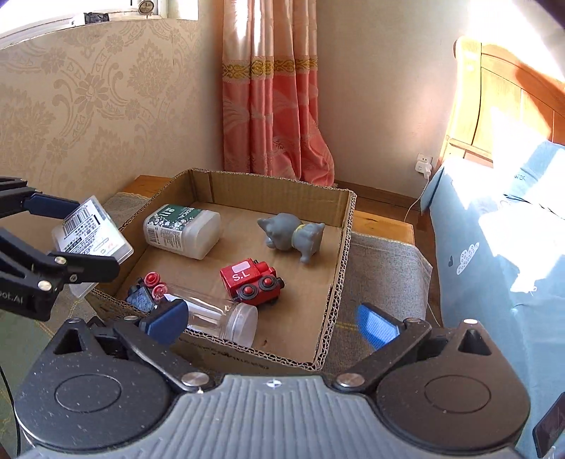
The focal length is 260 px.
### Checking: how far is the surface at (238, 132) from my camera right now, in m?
0.835

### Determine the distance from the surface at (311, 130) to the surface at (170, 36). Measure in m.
0.767

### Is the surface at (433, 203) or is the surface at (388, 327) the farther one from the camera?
surface at (433, 203)

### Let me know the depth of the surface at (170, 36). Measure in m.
0.461

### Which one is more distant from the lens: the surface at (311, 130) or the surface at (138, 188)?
surface at (311, 130)

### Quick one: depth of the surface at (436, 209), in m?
1.018

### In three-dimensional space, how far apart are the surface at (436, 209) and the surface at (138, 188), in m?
1.145

